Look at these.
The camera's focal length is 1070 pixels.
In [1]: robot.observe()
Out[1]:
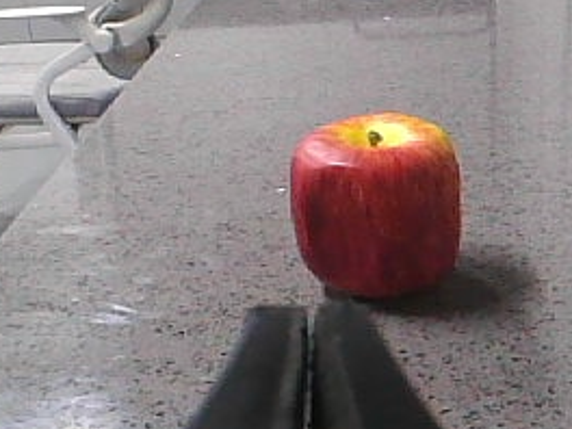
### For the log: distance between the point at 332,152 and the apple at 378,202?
~2.7 cm

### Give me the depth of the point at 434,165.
~40.3 cm

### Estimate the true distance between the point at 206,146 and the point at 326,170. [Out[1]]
~21.9 cm

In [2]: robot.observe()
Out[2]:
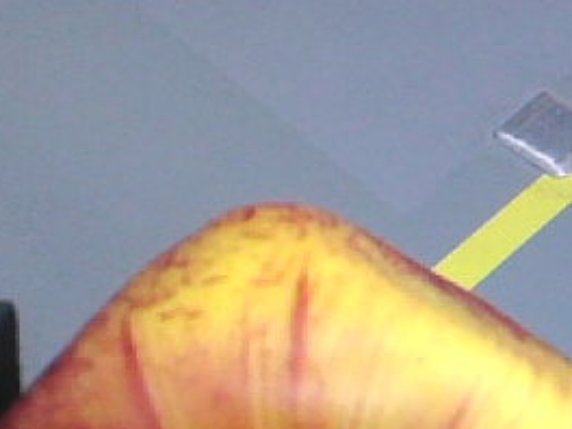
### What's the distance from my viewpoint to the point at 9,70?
~168.9 cm

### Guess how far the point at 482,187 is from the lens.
~143.5 cm

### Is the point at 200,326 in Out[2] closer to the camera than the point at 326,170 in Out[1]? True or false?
true

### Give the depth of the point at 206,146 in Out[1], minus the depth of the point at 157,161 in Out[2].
-92.2 cm

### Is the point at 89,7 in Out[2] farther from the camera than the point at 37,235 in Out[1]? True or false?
true

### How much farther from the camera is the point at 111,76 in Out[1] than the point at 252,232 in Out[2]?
222.4 cm

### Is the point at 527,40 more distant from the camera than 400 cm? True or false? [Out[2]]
false

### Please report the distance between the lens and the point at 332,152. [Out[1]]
~40.7 cm

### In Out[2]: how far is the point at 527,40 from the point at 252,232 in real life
~155.9 cm

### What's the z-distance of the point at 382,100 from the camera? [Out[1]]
~67.5 cm

